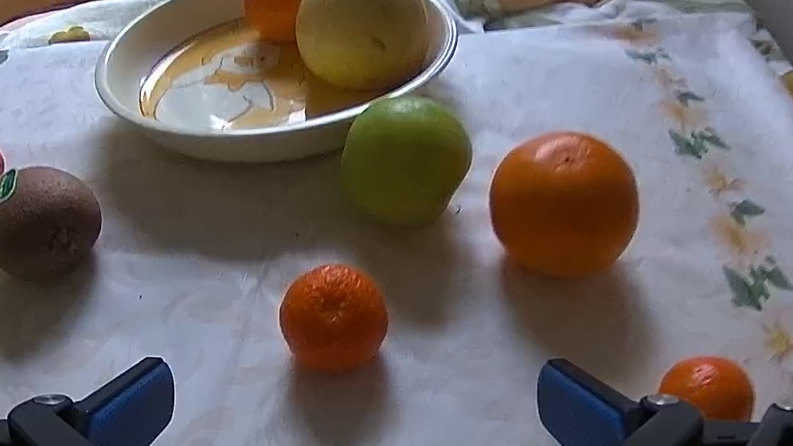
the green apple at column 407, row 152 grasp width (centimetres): 4.8
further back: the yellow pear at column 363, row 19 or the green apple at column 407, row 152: yellow pear
